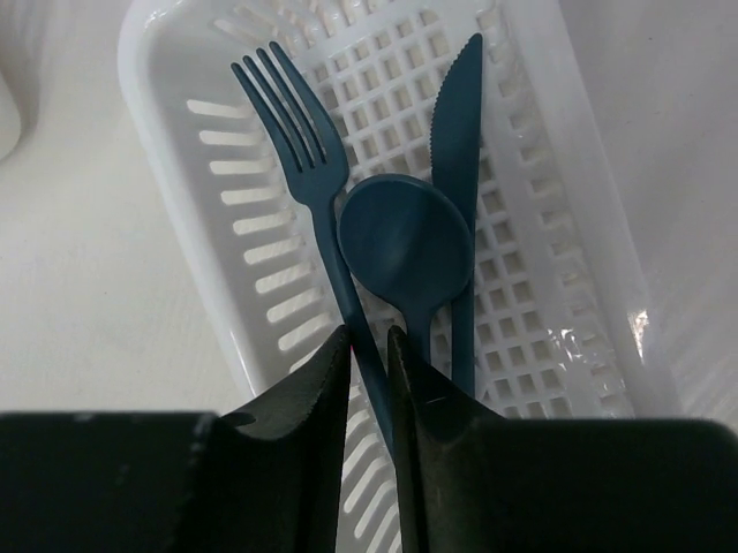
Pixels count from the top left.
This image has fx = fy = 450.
dist the knife located at column 460, row 115 to the spoon located at column 404, row 242:
4 cm.
dist the fork located at column 294, row 128 to point column 679, row 154:
11 cm.
dist point column 539, row 192 to point column 529, row 378:
6 cm.
dist point column 504, row 224 to point column 558, row 394:
6 cm.
